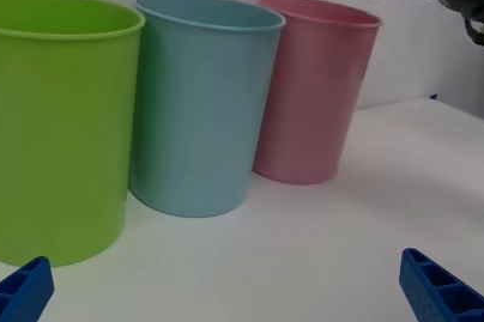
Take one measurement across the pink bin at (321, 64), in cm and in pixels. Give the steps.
True size ≈ 25.1 cm
Edges: (313, 183), (321, 0)
Size in pixels = sqrt((321 - 313)^2 + (183 - 0)^2) = 183 px
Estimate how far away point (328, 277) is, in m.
0.46
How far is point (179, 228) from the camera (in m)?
0.50
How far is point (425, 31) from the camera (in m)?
0.96
